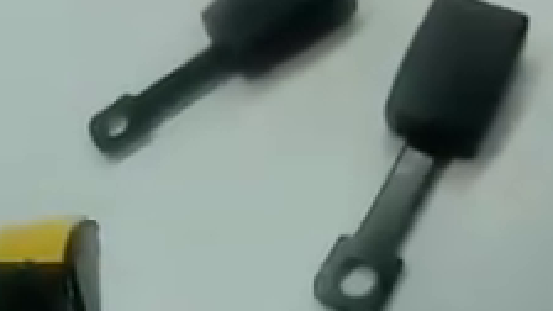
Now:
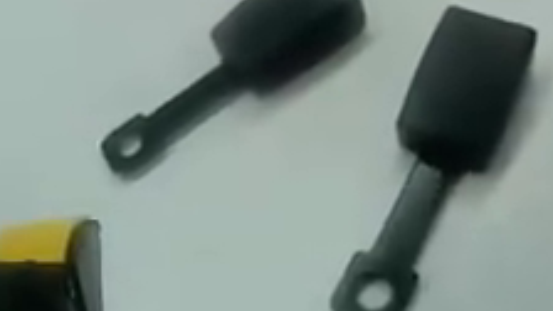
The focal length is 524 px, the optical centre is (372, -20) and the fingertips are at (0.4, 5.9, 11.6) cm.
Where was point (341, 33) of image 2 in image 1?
[333, 16]
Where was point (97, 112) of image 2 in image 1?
[87, 93]
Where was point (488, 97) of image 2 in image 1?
[478, 83]
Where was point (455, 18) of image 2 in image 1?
[446, 3]
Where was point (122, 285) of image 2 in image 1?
[116, 277]
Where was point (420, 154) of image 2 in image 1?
[409, 139]
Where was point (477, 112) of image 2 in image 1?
[467, 98]
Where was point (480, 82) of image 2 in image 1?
[470, 68]
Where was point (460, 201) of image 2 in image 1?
[447, 186]
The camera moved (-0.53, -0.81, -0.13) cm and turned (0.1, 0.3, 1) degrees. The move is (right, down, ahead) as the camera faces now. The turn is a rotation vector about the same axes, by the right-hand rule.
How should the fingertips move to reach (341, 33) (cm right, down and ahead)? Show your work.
Match in image 1: (333, 16)
Lens distortion: small
With the camera's turn undone = (333, 16) rotated by (-0.1, -0.3, -1) degrees = (331, 18)
Parallax in y = 18 - 33 = -15 px
Pixels from centre = 18 - (-20) = 38 px
Depth = (focal length * move down - pixels from centre * move ahead) / parallax = (524 * (-0.81) - 38 * (-0.13)) / (-15) = (-424.44 - (-4.94)) / (-15) = -419.5 / (-15) = 28.0 cm
Right of the camera = (x - centre x) * depth / focal length = (341 - 372) * 28.0 / 524 = -1.7 cm
Down from the camera = (y - centre y) * depth / focal length = (33 - (-20)) * 28.0 / 524 = 2.8 cm
Offset = (right, down, depth) - fingertips = (-1.7, 2.8, 28.0) - (0.4, 5.9, 11.6) = (-2.1, -3.1, 16.4) cm
Would closing now pinch that exact spot? no
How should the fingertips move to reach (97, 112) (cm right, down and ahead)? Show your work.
Match in image 1: (87, 93)
Lens distortion: too large to triangulate
Depth by eye ≈ 25.4 cm
Right of the camera ≈ -15.1 cm
Down from the camera ≈ 7.3 cm
Offset = (right, down, depth) - fingertips = (-15.1, 7.3, 25.4) - (0.4, 5.9, 11.6) = (-15.5, 1.4, 13.8) cm
Would closing now pinch that exact spot? no
